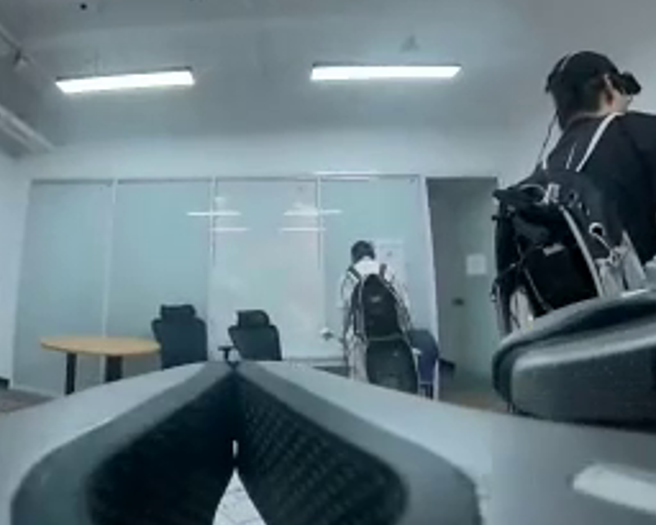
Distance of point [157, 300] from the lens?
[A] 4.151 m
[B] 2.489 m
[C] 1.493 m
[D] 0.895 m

A

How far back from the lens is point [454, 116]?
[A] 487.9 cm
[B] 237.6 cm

A

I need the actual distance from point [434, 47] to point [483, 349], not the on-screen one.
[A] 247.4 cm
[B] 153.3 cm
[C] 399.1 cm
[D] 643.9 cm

C

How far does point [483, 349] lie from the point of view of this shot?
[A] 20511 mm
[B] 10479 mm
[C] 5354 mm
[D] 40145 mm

C

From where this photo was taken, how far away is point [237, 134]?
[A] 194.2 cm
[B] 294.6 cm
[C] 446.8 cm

C

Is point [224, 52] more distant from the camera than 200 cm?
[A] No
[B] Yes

B

